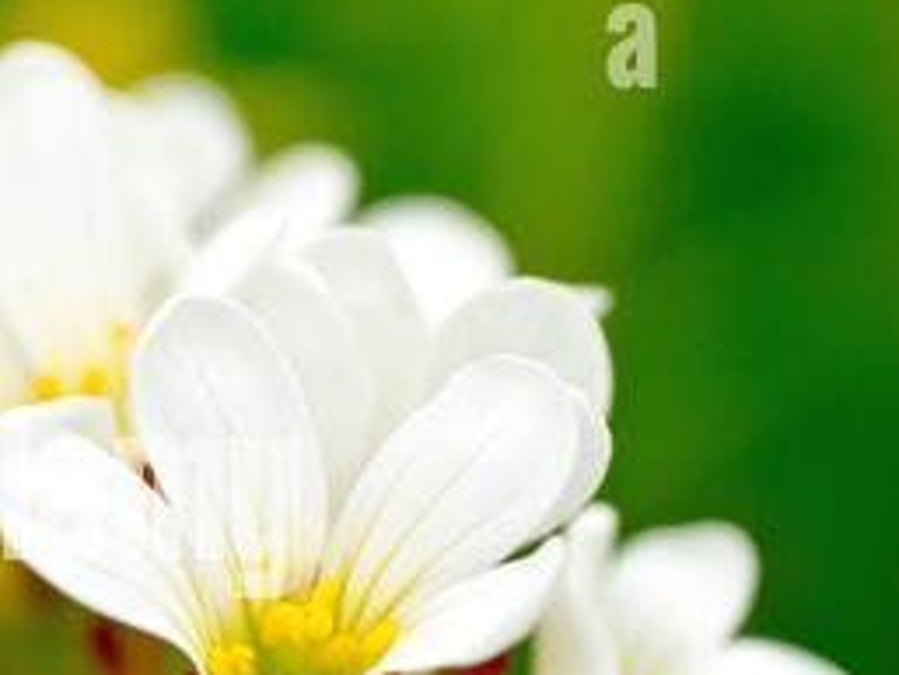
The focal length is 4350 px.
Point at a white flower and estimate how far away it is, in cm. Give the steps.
Location: (309, 512)
Edges: (8, 540), (603, 470)
Apparent size = sqrt((603 - 8)^2 + (540 - 470)^2) = 599 px
Actual size ≈ 1.4 cm
Depth = focal length * actual size / apparent size = 4350 * 1.4 / 599 = 10.2 cm
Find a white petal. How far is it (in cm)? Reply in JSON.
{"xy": [57, 204], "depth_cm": 11.0}
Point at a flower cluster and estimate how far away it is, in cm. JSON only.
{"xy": [148, 487], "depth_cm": 10.0}
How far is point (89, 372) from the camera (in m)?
0.11
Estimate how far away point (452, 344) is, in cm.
10.3
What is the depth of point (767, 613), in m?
0.14
